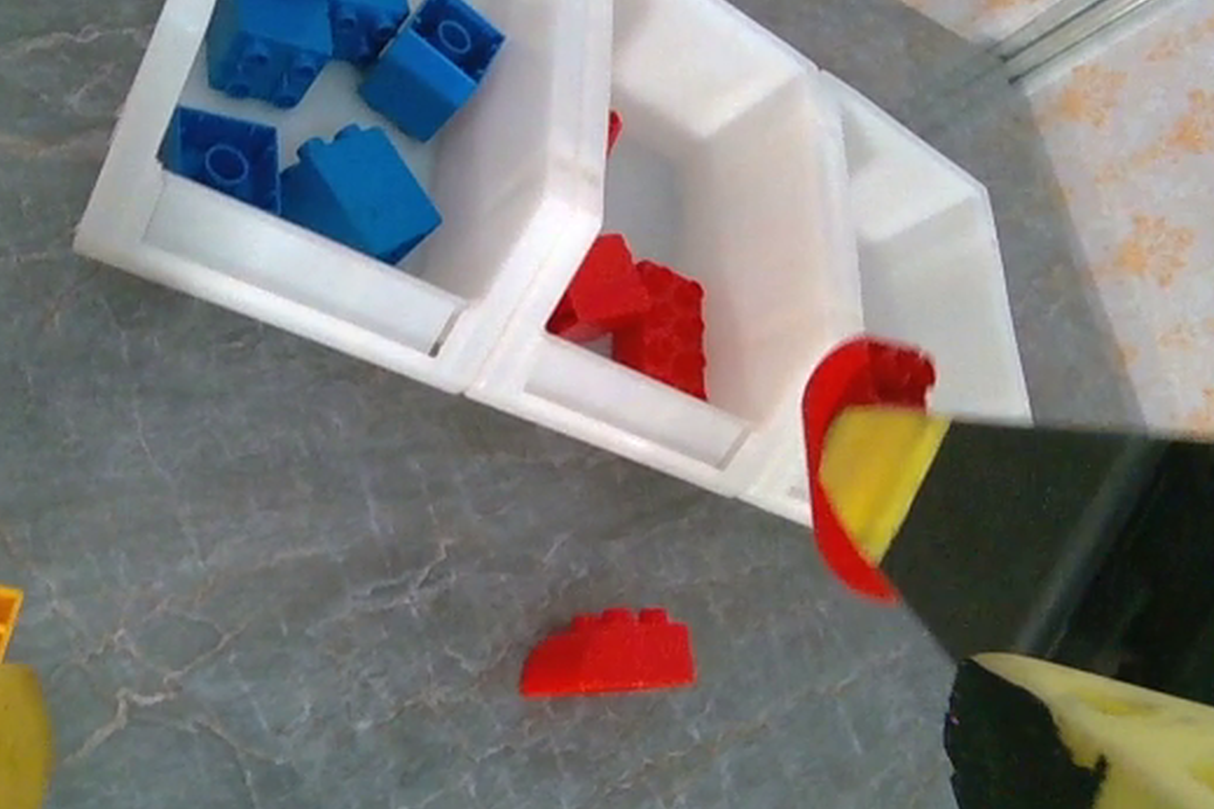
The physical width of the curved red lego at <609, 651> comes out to 2.6 cm.
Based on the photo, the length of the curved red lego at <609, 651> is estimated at 5.3 cm.
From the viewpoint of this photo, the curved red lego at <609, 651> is 27.9 cm away.
